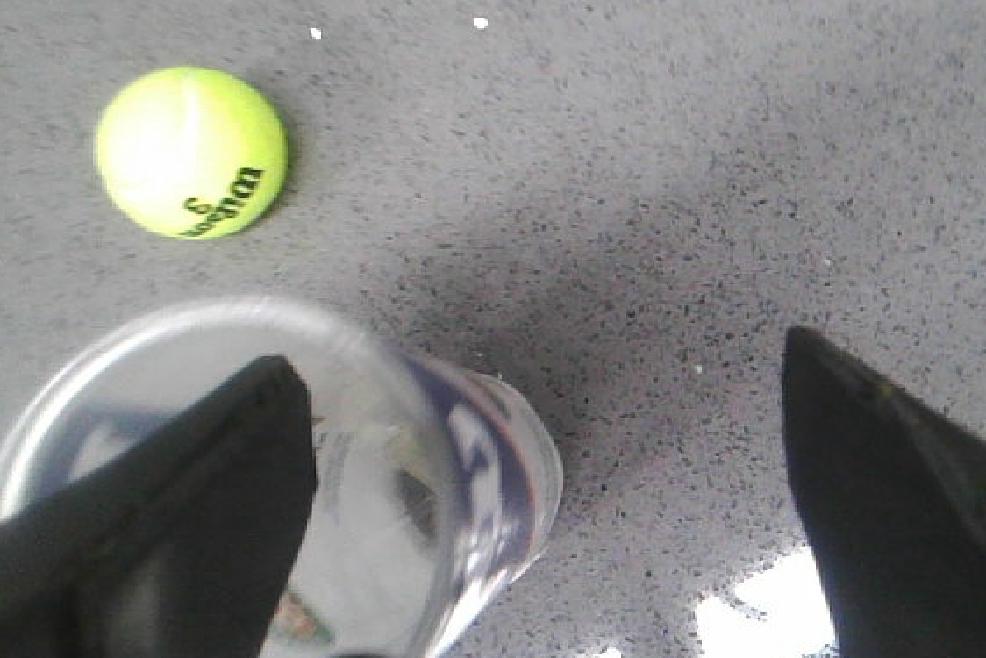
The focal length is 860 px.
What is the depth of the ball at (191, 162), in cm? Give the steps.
True span ~ 6.6 cm
Edge pixels: (191, 65), (191, 239)
Span in pixels = 239 - 65 = 174 px
Distance from the camera = focal length * true span / span in pixels = 860 * 6.6 / 174 = 32.6 cm
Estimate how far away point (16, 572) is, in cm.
6.5
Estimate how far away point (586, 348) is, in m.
0.339
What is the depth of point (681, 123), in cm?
35.9
